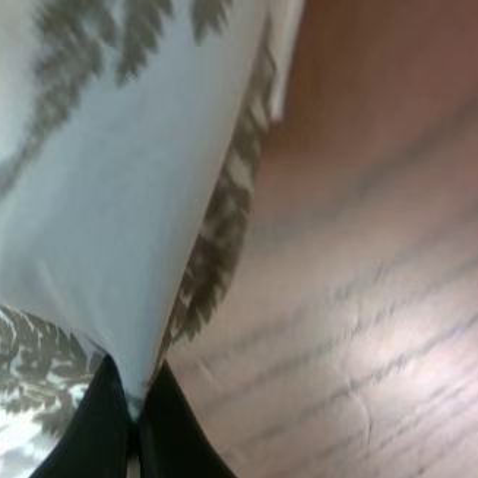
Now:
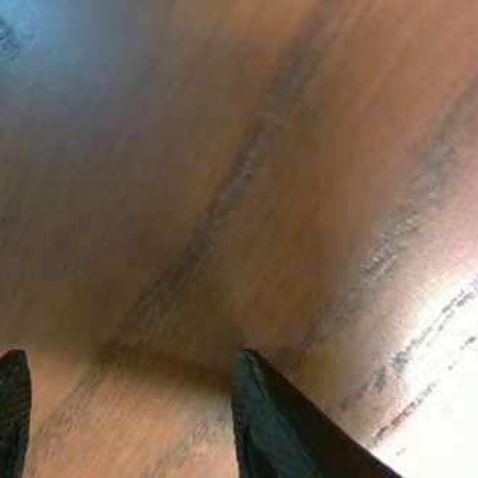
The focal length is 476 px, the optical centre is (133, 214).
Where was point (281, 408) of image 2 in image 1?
on the gripper
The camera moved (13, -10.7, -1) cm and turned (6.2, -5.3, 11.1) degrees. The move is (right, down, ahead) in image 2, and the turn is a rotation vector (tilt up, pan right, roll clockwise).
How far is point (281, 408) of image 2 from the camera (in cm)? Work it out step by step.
Match in image 1: it moves with the camera, so can't triangulate
Depth by eye ≈ 7.0 cm
